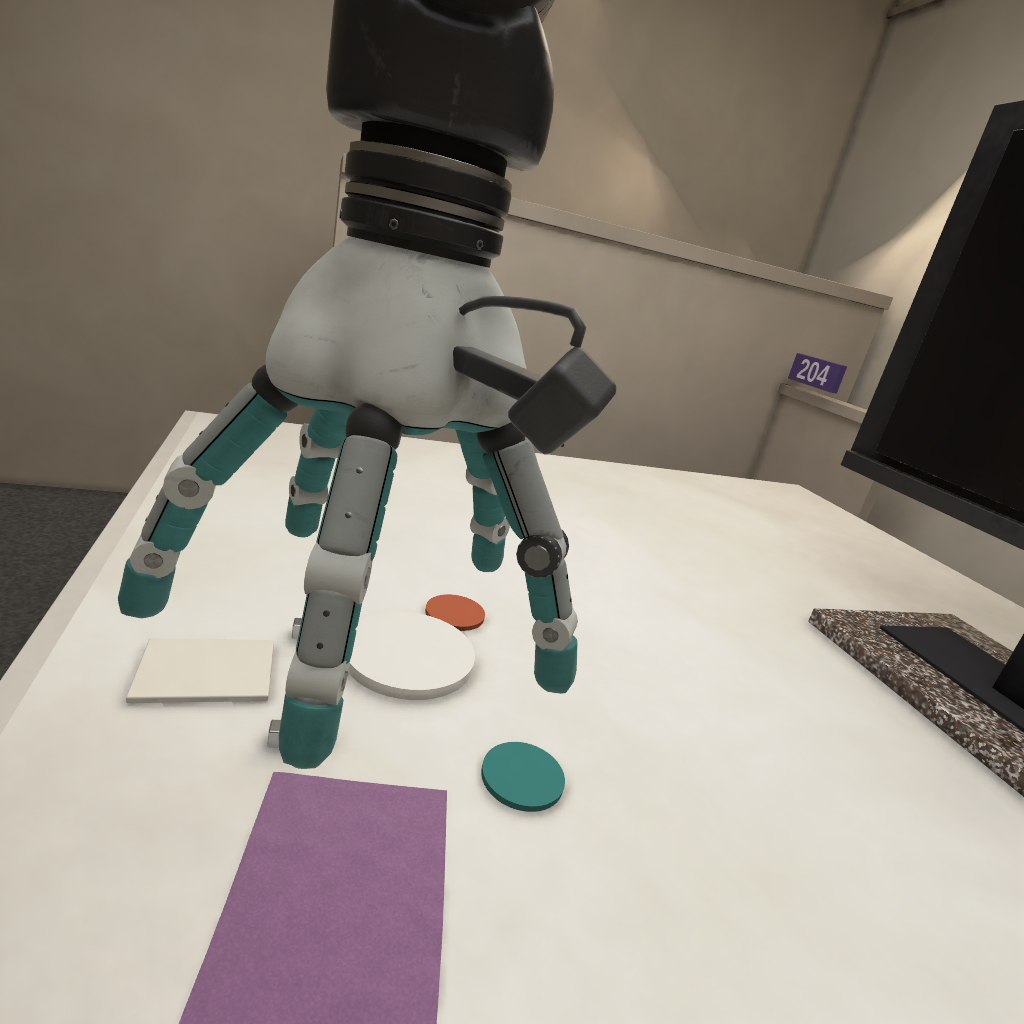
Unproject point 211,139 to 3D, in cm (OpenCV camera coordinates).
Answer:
(-107.0, -132.6, 225.3)

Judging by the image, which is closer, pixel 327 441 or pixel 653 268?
pixel 327 441

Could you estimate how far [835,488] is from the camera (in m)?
2.304

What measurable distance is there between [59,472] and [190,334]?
0.783m

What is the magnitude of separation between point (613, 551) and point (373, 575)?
1.608 ft

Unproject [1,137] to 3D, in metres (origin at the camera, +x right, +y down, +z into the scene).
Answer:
(-1.692, -1.242, 2.098)

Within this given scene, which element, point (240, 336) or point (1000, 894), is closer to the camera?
point (1000, 894)

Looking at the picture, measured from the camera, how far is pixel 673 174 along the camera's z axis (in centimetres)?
274.0

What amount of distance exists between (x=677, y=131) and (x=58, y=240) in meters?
2.436

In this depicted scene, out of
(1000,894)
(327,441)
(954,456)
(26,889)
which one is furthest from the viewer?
(954,456)

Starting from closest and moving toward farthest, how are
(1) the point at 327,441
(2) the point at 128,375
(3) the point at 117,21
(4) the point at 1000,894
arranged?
(1) the point at 327,441 → (4) the point at 1000,894 → (3) the point at 117,21 → (2) the point at 128,375

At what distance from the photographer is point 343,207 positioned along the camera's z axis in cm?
22.1

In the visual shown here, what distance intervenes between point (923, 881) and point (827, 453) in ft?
6.514

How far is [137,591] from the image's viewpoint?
24.9cm

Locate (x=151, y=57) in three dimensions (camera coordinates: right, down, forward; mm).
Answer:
(-1207, -1522, 2120)

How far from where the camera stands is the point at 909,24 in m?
2.637

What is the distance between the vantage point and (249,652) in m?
0.711

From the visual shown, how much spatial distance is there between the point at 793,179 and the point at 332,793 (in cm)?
326.6

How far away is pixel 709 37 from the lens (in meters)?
2.560

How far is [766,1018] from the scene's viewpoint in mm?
464

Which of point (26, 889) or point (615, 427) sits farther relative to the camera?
point (615, 427)

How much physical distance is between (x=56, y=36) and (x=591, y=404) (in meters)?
2.820

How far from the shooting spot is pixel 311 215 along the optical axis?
2.432m
